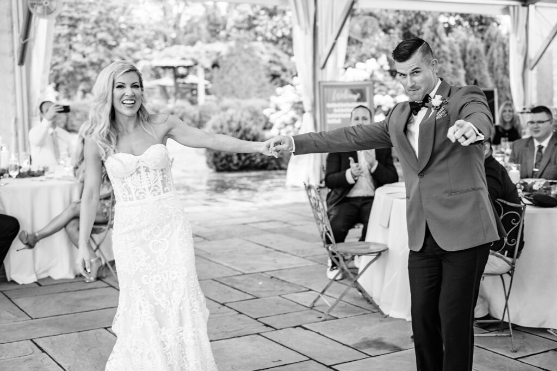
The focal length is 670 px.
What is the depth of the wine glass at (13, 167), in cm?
652.7
